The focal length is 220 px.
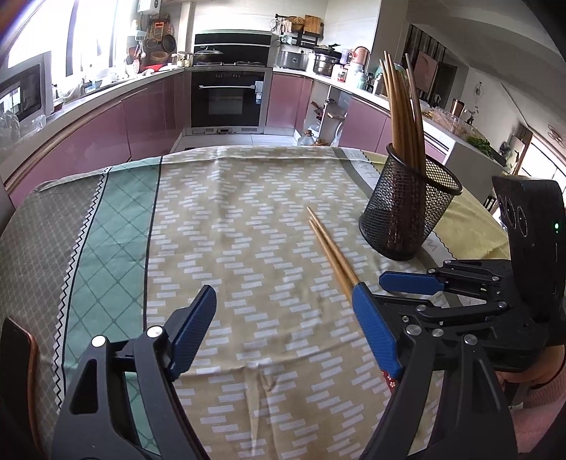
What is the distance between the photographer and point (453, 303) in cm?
17.5

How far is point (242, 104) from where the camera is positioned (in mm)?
2010

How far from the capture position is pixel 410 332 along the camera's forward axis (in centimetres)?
6.6

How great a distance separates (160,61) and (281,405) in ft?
9.235

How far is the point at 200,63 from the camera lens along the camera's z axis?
1678mm

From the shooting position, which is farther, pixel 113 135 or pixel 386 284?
pixel 113 135

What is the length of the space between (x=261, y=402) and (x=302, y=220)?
0.179 metres

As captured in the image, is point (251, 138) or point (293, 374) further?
point (251, 138)

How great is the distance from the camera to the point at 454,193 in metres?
0.148

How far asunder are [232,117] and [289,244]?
231.6cm

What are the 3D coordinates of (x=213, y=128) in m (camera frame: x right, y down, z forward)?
(-0.782, -1.110, 2.124)

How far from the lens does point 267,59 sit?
1.998 m

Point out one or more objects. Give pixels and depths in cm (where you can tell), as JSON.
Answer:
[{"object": "cloth-covered table", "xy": [247, 219], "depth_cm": 22.2}, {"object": "round black wire-mesh cup", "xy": [410, 205]}]

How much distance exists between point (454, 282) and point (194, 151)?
344 mm

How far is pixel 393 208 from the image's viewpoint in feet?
0.626

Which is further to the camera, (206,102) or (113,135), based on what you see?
(206,102)

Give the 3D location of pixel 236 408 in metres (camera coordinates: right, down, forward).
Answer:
(-0.030, 0.111, 0.099)

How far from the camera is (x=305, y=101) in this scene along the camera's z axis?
6.538 feet
